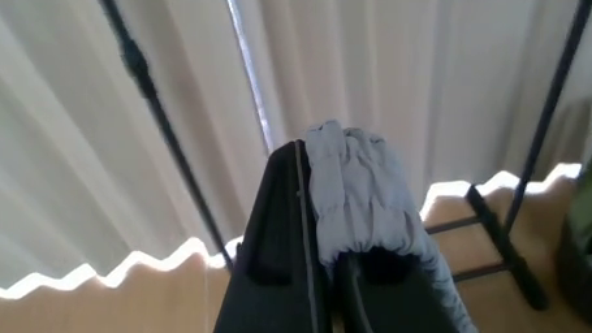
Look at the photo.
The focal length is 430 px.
**Question:** Find the depth of pixel (x=160, y=269). Give it in m. Tell me briefly.
**Answer:** 1.36 metres, roughly.

**Question:** Not the pixel distance, the real one: how far is pixel (x=482, y=76) from pixel (x=449, y=178), in m? Tell me briefly.
**Answer:** Around 0.38 metres, point to point.

**Question:** In this image, which is closer: pixel (x=487, y=254) or pixel (x=482, y=76)? Tell me briefly.
**Answer:** Pixel (x=482, y=76) sits closer.

